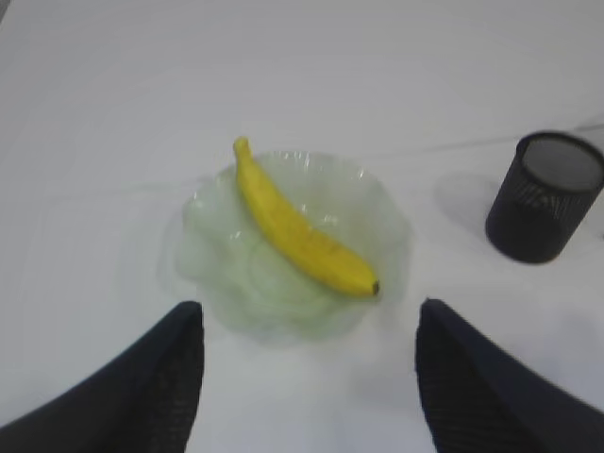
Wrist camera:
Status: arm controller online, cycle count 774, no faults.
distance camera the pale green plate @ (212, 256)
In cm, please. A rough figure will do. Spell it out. forty-five centimetres
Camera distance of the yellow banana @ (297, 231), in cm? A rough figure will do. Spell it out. forty-six centimetres
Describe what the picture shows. A dish with a piece of fruit in it sits on a white surface near a dark cup-like container, with the gripper's fingers at the bottom of the view.
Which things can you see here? A yellow banana, a pale green dish, a black cylindrical container and two dark gripper fingers.
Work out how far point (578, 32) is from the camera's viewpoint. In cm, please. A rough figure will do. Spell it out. seventy-nine centimetres
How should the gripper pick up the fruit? Close the fingers gently across its narrow middle so it doesn't get bruised.
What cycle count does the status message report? 774 cycles
